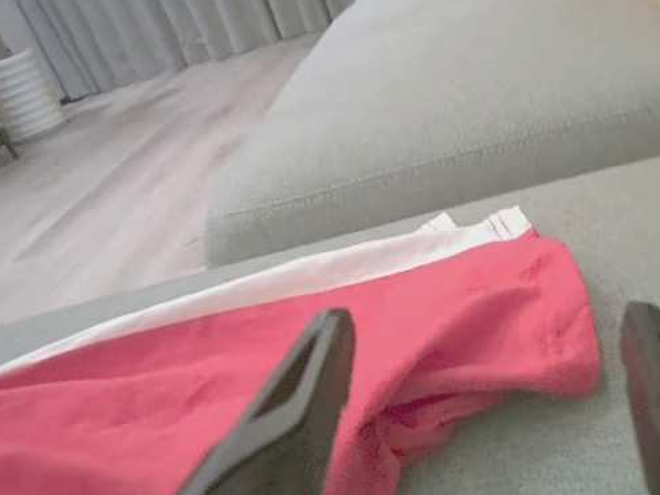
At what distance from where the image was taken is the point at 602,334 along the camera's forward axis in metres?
0.234

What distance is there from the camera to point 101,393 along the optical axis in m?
0.282

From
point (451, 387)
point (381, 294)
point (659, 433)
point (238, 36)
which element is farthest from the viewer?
point (238, 36)

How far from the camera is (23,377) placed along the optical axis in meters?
0.308

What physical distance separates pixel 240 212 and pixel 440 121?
20.8cm

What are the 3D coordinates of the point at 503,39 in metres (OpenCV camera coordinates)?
(0.199, -0.241, 0.748)

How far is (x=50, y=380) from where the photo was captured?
30.5 centimetres

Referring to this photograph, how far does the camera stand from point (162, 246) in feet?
5.363

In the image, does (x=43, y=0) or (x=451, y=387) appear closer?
(x=451, y=387)

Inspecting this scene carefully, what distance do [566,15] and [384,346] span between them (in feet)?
2.255

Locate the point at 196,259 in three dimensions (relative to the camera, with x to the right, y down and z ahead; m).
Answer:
(-0.274, 0.027, 1.501)

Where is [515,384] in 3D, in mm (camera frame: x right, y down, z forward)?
(59, 44, 204)

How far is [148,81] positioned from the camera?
4112 millimetres

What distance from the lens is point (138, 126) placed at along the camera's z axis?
2.976m

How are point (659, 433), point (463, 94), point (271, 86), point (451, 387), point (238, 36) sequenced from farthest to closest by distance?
point (238, 36) > point (271, 86) > point (463, 94) > point (451, 387) > point (659, 433)

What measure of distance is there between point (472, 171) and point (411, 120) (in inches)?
3.72

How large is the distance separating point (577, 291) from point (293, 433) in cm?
17.8

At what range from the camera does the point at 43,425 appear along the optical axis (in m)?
0.275

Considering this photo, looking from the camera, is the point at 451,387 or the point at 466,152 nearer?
the point at 451,387

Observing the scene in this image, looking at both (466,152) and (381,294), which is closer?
(381,294)

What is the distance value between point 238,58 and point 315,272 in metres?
3.607

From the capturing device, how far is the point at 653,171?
1.143 ft

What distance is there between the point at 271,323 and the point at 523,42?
1.789 feet
